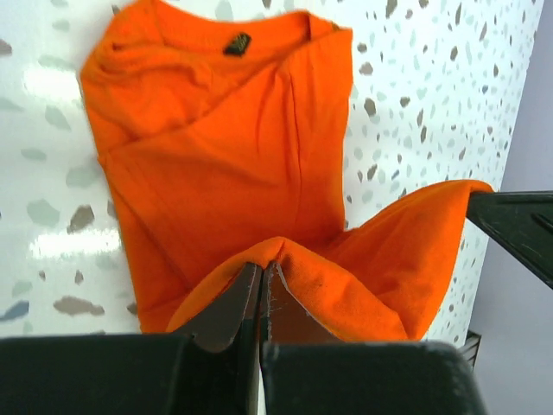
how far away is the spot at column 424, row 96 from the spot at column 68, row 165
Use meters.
Around 0.384 m
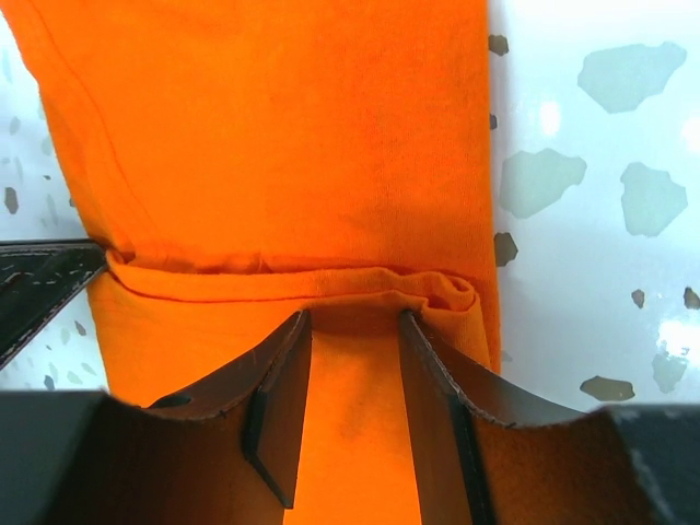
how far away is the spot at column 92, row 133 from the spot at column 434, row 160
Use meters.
Around 0.167 m
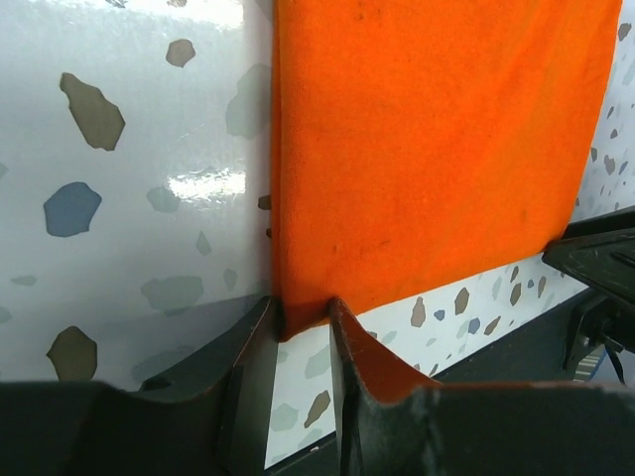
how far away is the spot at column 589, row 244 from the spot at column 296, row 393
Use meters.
Around 0.194 m
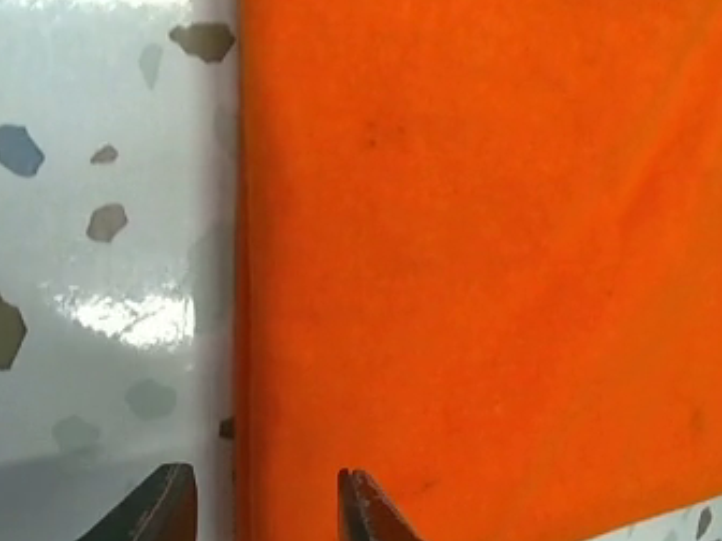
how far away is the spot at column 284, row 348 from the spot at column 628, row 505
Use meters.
Around 0.135 m
